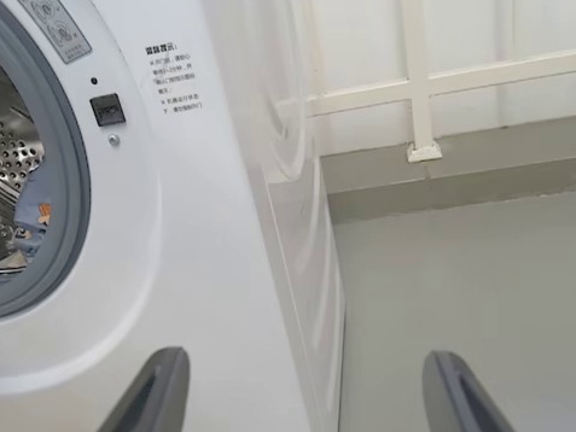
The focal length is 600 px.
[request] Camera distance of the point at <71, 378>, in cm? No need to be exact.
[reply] About 54 cm.
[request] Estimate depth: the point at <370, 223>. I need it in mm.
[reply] About 1216 mm.
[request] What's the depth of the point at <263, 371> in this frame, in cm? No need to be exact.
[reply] About 51 cm.
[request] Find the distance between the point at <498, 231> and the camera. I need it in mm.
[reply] About 1084 mm.
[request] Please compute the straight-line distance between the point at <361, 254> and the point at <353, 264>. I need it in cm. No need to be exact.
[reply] About 3 cm.
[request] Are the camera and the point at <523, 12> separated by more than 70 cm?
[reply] Yes.
